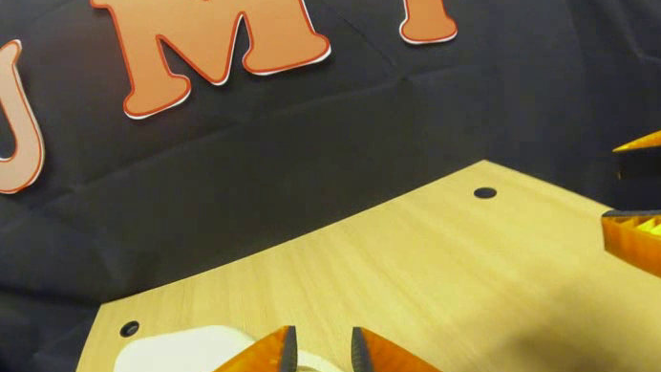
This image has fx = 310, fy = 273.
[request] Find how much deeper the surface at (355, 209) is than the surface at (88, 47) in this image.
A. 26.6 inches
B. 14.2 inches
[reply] B
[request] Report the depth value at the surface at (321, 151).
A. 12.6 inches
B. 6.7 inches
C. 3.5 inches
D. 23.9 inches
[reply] D
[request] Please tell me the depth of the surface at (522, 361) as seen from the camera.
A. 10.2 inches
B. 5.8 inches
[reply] A
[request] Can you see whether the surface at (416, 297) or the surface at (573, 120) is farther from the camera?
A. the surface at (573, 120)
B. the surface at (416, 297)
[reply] A
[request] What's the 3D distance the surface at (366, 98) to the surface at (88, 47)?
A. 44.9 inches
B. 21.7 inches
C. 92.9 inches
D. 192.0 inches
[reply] B
